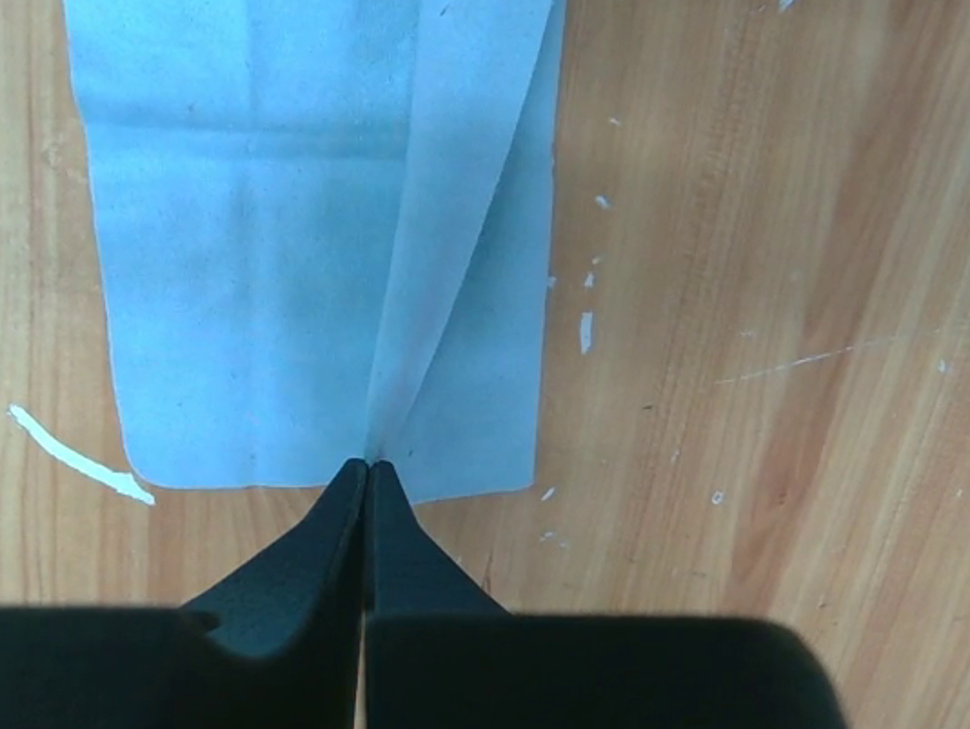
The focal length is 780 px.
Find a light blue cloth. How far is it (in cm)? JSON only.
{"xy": [313, 80], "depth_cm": 13.6}
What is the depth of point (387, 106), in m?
0.139
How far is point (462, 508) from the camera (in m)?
0.174
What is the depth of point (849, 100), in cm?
14.8
